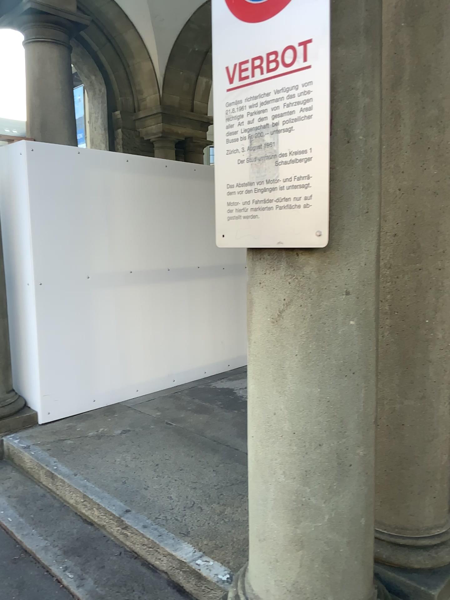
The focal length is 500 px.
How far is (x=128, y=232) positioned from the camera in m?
4.25

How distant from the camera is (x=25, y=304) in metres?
3.79

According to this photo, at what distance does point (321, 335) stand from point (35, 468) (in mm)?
2490

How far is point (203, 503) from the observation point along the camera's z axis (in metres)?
2.63

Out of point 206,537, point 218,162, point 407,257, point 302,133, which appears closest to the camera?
point 302,133

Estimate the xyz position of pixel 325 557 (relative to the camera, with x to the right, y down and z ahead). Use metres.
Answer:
(0.30, 0.79, 1.49)

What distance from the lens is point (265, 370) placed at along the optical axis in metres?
1.49

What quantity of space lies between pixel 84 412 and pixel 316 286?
10.3 ft

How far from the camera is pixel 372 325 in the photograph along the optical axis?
150 cm

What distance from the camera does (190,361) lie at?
487cm

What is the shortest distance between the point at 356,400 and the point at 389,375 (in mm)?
594

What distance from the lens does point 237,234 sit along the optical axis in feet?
4.85

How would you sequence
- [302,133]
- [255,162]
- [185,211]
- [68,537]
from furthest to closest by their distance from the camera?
[185,211] → [68,537] → [255,162] → [302,133]

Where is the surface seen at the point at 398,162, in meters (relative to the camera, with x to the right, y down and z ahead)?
(0.65, -0.49, 1.86)

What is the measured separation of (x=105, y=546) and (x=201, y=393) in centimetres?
204

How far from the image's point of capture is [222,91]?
1488 mm

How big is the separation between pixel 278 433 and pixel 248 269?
19.7 inches

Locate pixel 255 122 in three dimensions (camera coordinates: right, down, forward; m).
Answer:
(0.09, -0.48, 1.40)

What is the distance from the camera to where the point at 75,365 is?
397 cm

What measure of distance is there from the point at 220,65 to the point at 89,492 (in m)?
2.39

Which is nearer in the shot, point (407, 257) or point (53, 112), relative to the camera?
point (407, 257)

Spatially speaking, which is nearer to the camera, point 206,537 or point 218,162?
point 218,162
